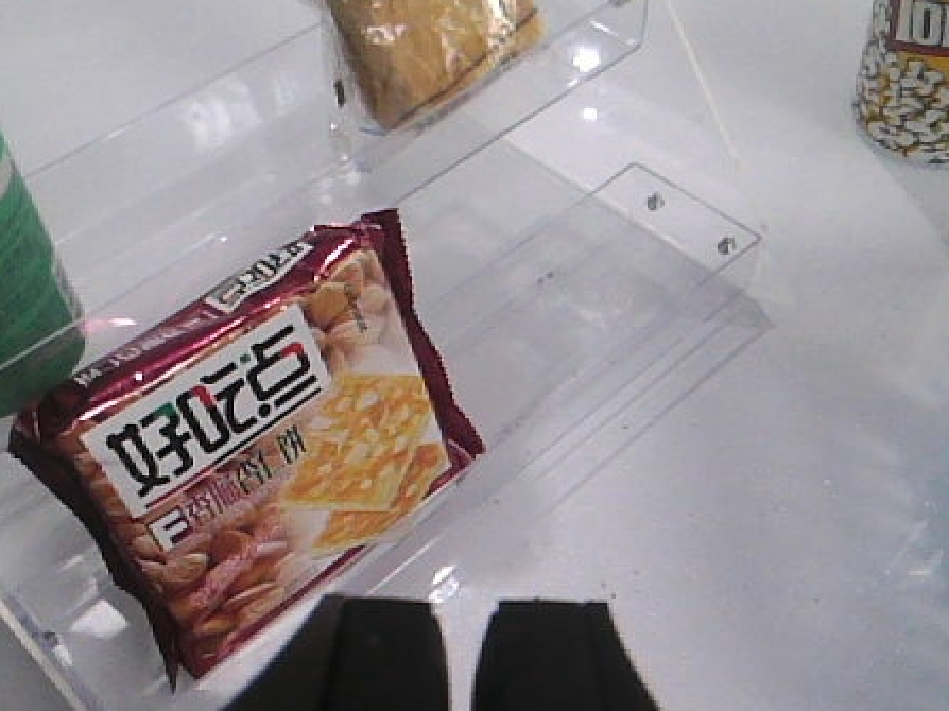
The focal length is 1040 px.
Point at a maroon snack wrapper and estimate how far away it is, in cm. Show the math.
Location: (268, 436)
Edges: (102, 550), (421, 325)
Span in the image = sqrt((421 - 102)^2 + (550 - 325)^2) = 390 px
Physical span: about 13.6 cm
Distance from the camera = focal length * physical span / span in the image = 1040 * 13.6 / 390 = 36.3 cm
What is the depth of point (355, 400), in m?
0.370
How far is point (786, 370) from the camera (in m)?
0.476
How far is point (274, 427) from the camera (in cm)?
35.0
